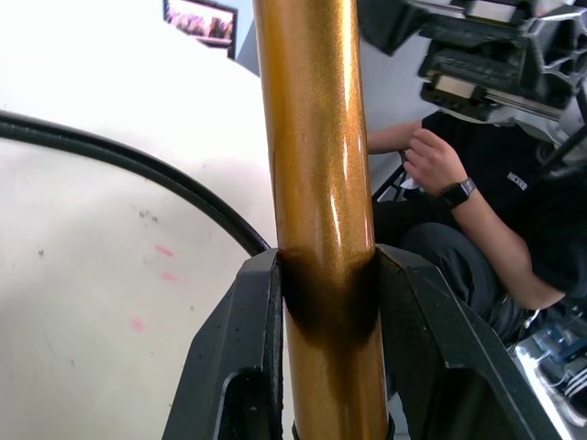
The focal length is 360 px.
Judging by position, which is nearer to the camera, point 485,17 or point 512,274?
point 485,17

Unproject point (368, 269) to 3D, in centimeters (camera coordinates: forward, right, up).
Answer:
(9.0, 1.9, -1.2)

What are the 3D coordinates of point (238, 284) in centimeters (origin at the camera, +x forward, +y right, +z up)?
(7.7, -1.2, -1.4)

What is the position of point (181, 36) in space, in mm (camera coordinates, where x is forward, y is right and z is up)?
(575, -179, 295)

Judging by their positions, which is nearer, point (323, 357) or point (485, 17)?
point (323, 357)

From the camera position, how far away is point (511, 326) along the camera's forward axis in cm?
82.1

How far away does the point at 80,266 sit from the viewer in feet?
0.592

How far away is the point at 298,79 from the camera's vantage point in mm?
88

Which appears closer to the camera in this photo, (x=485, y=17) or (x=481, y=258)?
(x=485, y=17)

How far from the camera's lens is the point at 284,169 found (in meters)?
0.091

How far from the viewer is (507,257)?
70.9 centimetres

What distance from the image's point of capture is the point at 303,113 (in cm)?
8.8

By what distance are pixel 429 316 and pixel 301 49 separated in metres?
0.066

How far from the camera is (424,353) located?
63mm

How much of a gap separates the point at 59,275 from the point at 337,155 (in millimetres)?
153

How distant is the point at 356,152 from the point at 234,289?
1.74 inches

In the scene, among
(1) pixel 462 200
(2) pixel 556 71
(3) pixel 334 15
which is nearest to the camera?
(3) pixel 334 15

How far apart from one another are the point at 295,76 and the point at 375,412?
0.087 metres

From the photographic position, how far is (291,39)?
8.7cm

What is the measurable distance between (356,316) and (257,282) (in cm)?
2.8

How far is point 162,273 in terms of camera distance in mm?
205

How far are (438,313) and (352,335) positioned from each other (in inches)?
1.15

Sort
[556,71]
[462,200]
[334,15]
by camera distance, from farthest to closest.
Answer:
[462,200]
[556,71]
[334,15]
